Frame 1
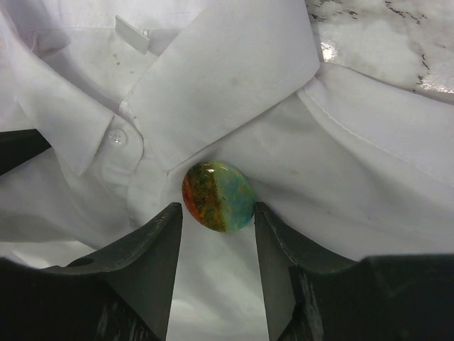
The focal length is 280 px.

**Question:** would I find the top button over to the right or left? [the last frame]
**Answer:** left

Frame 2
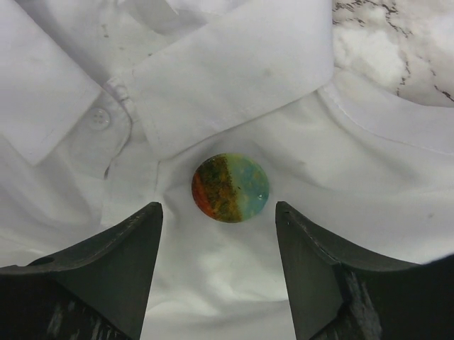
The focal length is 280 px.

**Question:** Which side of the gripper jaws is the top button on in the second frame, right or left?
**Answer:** left

